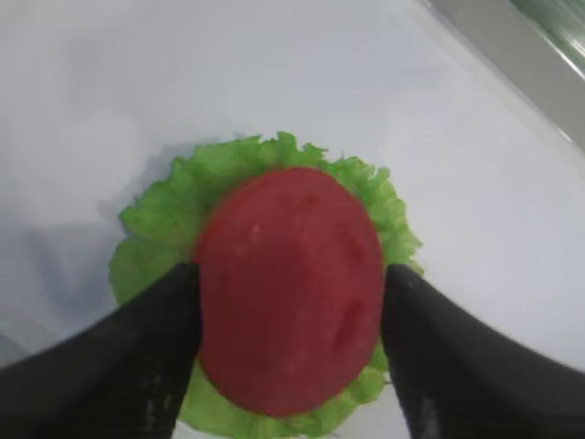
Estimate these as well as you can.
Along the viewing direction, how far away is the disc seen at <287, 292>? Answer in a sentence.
From the lens, the disc seen at <287, 292> is about 12.4 cm away.
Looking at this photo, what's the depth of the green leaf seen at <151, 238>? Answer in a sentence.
The estimated depth of the green leaf seen at <151, 238> from the camera is 16.4 cm.
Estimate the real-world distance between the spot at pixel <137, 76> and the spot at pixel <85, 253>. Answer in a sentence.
Measured point to point, the spot at pixel <137, 76> and the spot at pixel <85, 253> are 7.5 cm apart.
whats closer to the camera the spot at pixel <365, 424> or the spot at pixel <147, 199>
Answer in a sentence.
Looking at the spot at pixel <365, 424> and the spot at pixel <147, 199>, the camera sits closer to the spot at pixel <147, 199>.
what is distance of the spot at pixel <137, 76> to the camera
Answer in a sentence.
The camera depth at the spot at pixel <137, 76> is 18.4 cm.
